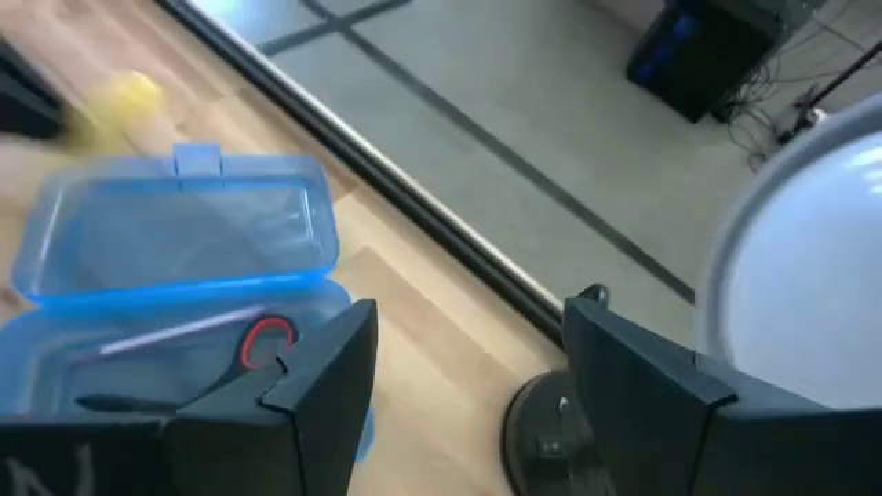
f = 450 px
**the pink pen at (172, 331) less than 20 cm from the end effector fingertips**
no

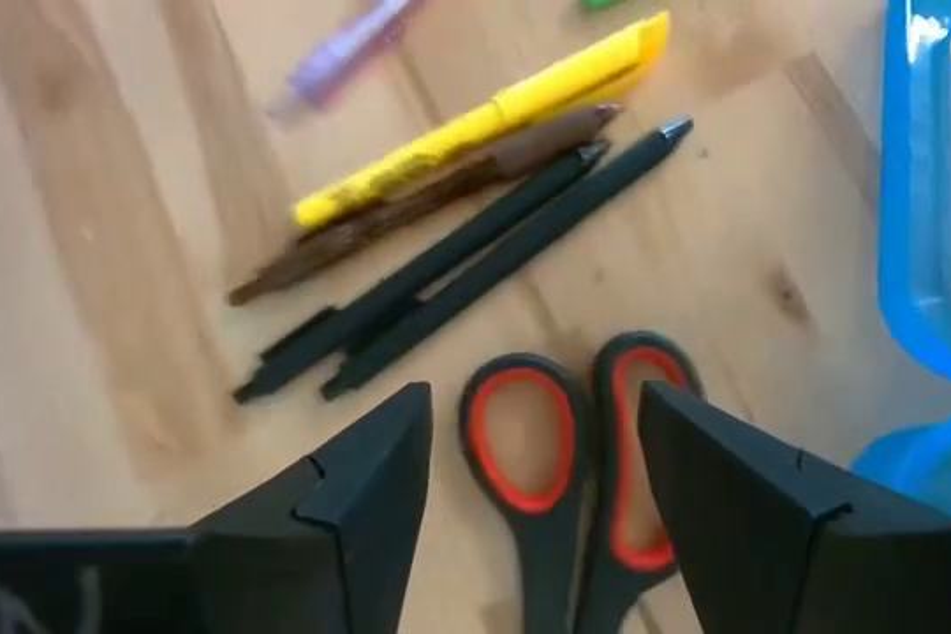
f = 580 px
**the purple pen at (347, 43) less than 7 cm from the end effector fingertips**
no

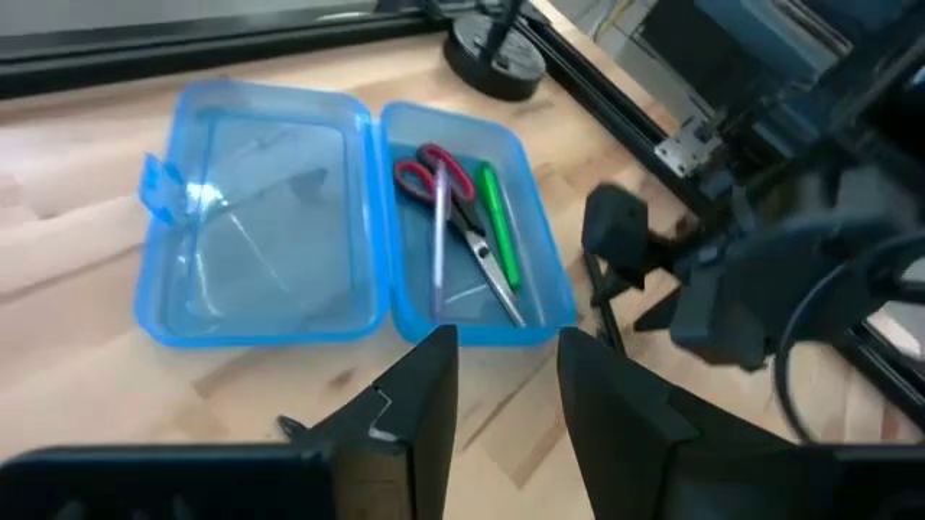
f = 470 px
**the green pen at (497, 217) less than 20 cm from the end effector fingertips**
no

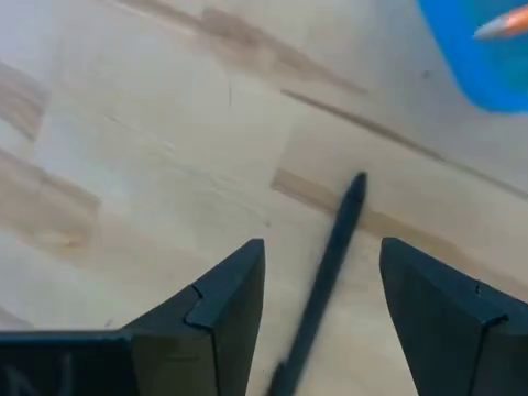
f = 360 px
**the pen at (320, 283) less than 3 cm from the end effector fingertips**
no

